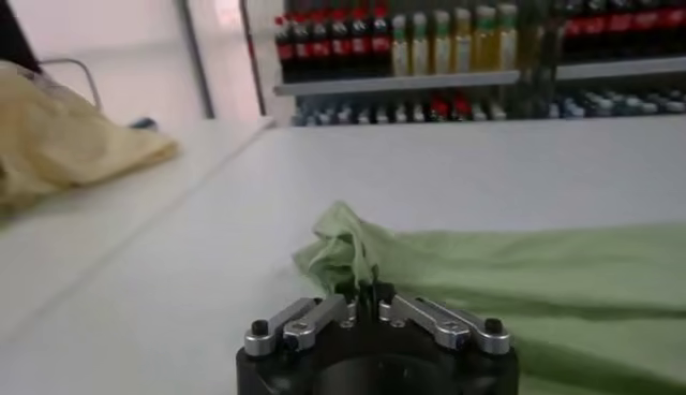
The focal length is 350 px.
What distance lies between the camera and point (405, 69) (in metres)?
1.270

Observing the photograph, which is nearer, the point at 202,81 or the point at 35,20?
the point at 35,20

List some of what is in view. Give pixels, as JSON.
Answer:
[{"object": "T-shirt", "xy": [525, 284]}]

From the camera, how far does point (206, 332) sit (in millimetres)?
217

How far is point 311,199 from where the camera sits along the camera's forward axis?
36.1cm

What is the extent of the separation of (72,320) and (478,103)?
149.9cm

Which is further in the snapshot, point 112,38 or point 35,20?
point 112,38

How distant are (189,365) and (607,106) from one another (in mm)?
1480

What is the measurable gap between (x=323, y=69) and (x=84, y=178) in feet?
3.368

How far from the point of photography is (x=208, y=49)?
6.707 ft

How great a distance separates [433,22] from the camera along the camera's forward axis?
3.995ft

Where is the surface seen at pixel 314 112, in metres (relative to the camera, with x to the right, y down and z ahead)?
(-0.140, -0.392, 1.554)

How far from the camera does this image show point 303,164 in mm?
446

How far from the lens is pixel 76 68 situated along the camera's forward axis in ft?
5.051

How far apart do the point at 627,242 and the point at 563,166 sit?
15.4cm

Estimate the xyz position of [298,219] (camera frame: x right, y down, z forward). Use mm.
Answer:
(-45, 17, 329)

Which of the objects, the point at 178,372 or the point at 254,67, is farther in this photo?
the point at 254,67

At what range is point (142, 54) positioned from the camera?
1802 mm
